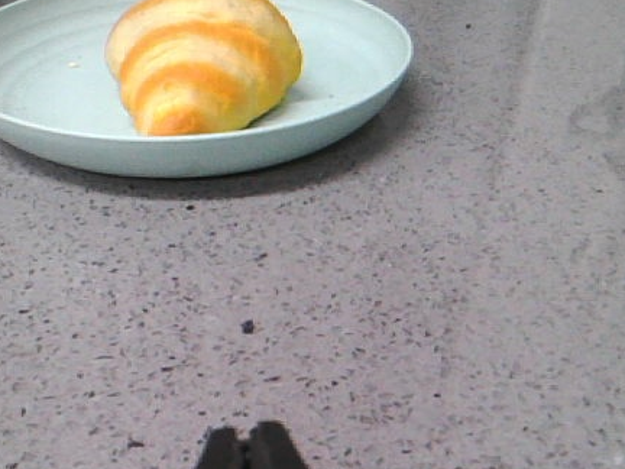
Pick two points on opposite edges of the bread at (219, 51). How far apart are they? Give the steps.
Actual size ≈ 7.6 cm
Edges: (120, 89), (288, 25)
Size in pixels = √((288 − 120)² + (89 − 25)²) = 180 px
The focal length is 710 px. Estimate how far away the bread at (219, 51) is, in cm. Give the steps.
Depth = focal length × actual size / size in pixels = 710 × 7.6 / 180 = 30.0 cm
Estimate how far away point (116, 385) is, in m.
0.185
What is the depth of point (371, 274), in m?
0.222
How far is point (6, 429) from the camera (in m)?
0.173
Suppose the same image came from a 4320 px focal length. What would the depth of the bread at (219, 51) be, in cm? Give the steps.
Depth = focal length × actual size / size in pixels = 4320 × 7.6 / 180 = 182.4 cm
